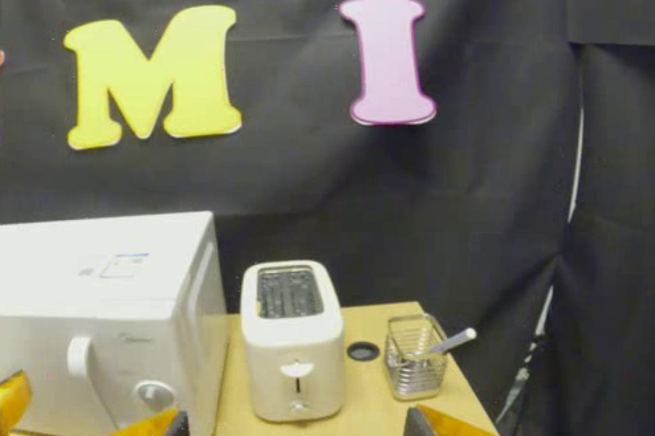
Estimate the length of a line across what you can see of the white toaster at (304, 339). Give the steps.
True span ≈ 11.5 cm
Edge pixels: (246, 344), (343, 336)
Apparent span = sqrt((343 - 246)^2 + (344 - 336)^2) = 97 px
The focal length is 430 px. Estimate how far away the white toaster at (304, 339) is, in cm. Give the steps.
Distance from the camera = focal length * true span / apparent span = 430 * 11.5 / 97 = 51.0 cm
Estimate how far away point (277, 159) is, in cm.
80.8
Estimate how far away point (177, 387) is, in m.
0.419
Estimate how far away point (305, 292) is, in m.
0.604
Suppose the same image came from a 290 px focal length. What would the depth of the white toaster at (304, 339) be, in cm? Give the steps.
Distance from the camera = focal length * true span / apparent span = 290 * 11.5 / 97 = 34.4 cm
